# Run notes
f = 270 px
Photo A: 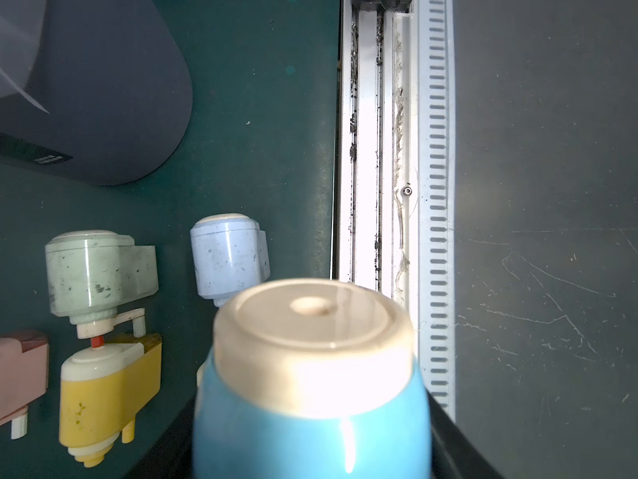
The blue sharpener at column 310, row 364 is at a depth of 5.5 cm.
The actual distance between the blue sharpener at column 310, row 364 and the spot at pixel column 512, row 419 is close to 35.5 cm.
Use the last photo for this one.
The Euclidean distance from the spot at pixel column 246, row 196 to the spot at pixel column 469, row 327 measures 27.9 cm.
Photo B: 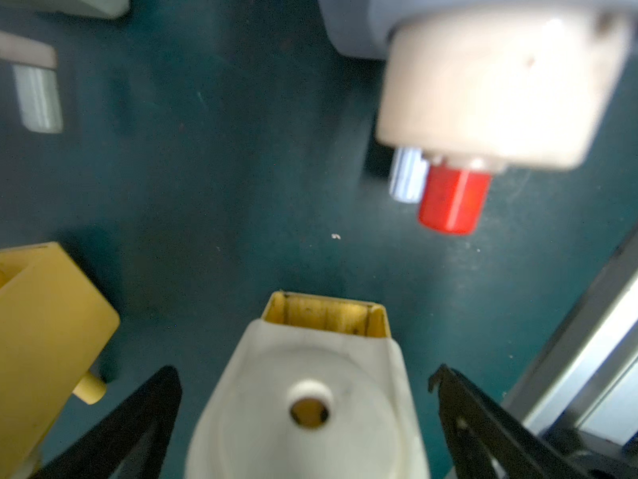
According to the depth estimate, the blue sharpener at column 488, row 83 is 2.8 cm from the camera.
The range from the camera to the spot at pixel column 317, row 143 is 9.8 cm.
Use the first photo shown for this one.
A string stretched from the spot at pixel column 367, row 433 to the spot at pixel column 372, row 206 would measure 26.4 cm.
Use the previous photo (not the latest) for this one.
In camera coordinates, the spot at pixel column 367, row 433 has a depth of 5.6 cm.
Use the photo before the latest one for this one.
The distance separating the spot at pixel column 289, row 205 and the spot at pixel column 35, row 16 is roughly 21.9 cm.
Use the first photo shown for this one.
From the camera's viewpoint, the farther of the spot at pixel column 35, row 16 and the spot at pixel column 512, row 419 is the spot at pixel column 512, row 419.
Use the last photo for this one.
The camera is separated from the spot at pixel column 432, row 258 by 10.8 cm.
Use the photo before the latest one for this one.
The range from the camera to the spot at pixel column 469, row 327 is 30.1 cm.
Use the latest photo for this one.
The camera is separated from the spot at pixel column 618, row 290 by 10.5 cm.
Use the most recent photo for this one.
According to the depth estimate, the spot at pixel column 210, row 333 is 13.1 cm from the camera.
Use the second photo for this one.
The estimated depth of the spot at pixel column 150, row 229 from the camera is 11.7 cm.
